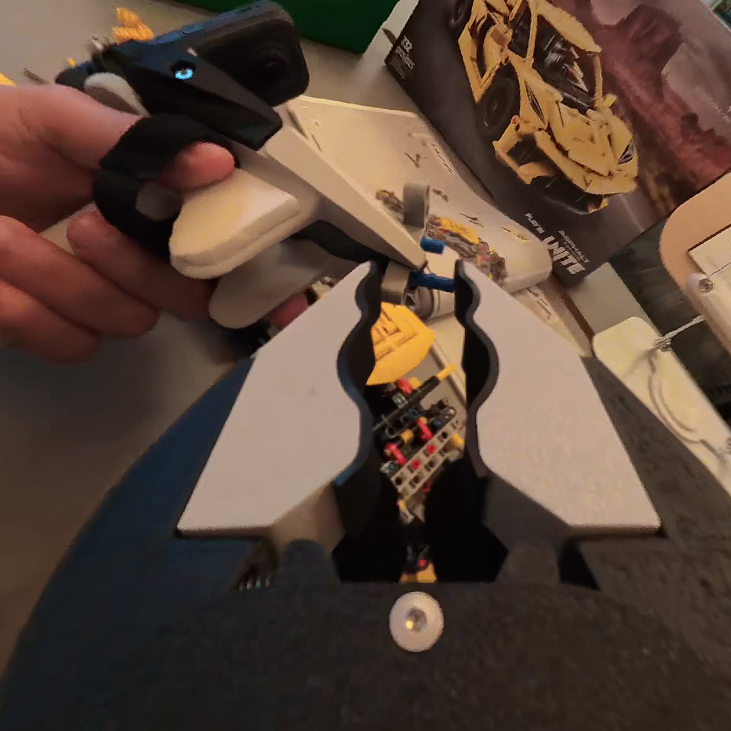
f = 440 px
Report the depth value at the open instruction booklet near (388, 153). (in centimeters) 45.4 cm.
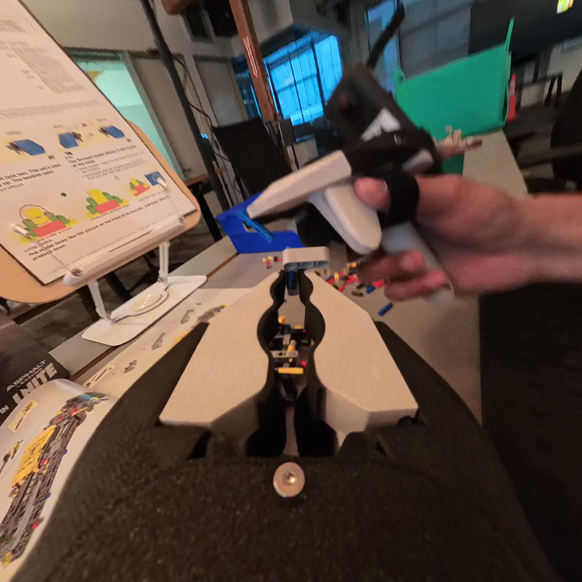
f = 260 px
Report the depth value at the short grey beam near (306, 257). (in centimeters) 12.8 cm.
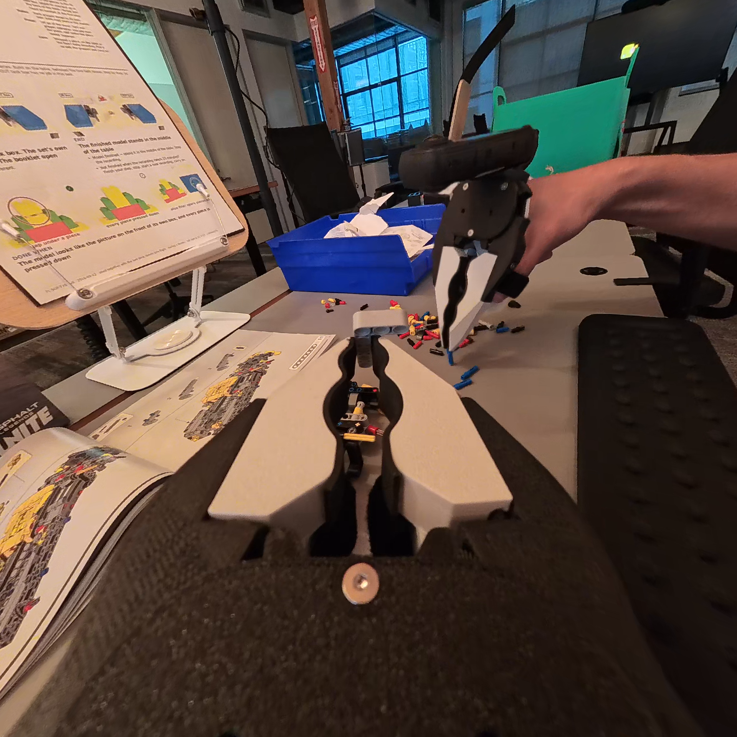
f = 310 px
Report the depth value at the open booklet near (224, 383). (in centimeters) 39.0 cm.
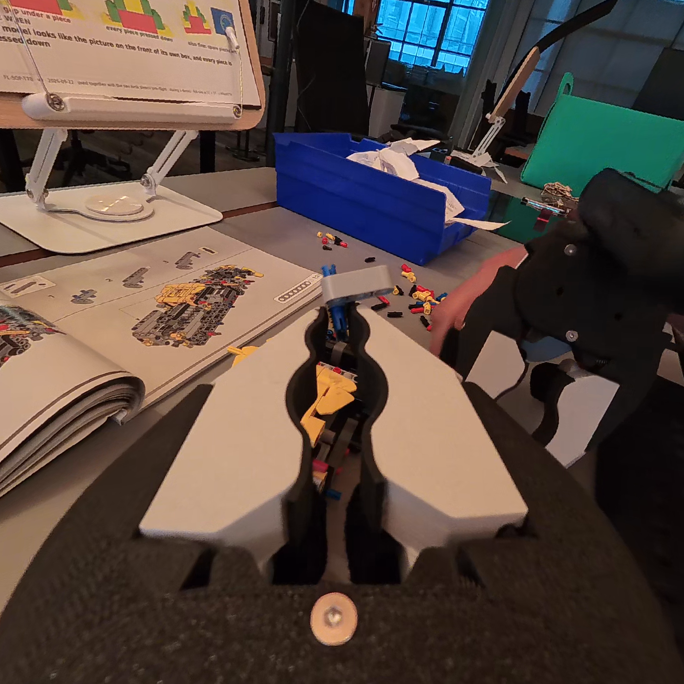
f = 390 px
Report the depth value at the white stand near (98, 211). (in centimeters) 46.2 cm.
